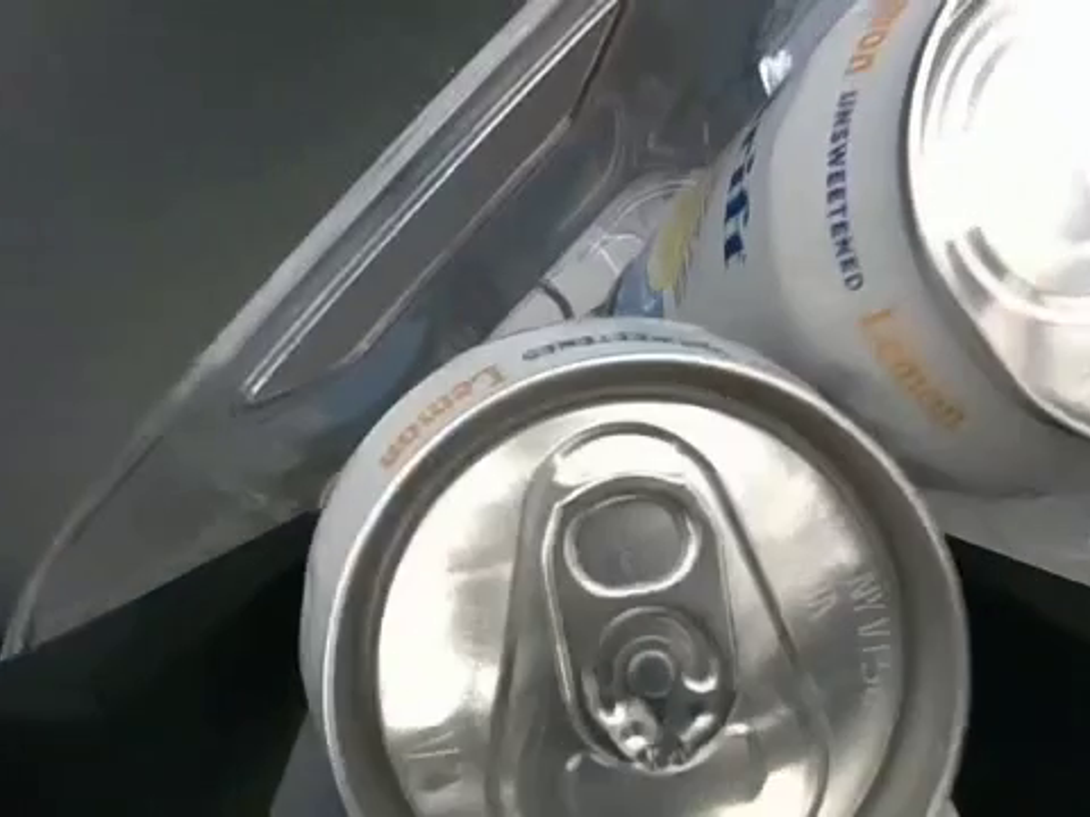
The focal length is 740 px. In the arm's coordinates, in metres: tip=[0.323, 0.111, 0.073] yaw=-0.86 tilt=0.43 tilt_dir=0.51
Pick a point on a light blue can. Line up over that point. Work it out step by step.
Light blue can: pixel (639, 593)
Spot straight below the gripper: (601, 544)
Offset right in the picture ≈ -0.003 m
Offset up in the picture ≈ 0.000 m
Picture right, in the arm's axes = (cos(yaw), sin(yaw)) = (cos(-0.86), sin(-0.86)) = (0.652, -0.758)
Picture up, in the arm's axes = (-sin(yaw), cos(yaw)) = (0.758, 0.652)
Move = offset right · picture right + offset up · picture up = -0.003 · (0.652, -0.758) + 0.000 · (0.758, 0.652) = (-0.002, 0.002) m
New position = tip + move = (0.323, 0.111) + (-0.002, 0.002) = (0.321, 0.113) m
Distance to move = √((-0.002)² + 0.002²) = 0.003 m
Lined up already (within 0.02 m)? 0.003 < 0.02, so yes
